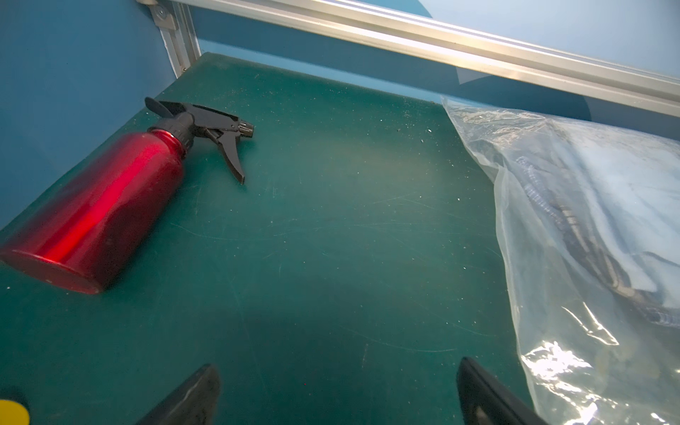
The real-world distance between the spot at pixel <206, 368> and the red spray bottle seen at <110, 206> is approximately 13.0 cm.
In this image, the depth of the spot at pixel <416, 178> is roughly 26.7 cm.
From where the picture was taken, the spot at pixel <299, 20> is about 30.3 cm away.
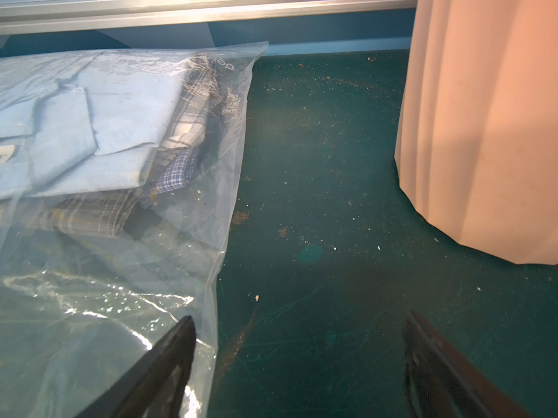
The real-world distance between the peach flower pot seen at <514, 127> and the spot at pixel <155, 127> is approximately 24.7 cm.
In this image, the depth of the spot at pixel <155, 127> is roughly 21.1 cm.
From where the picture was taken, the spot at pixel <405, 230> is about 19.0 cm away.
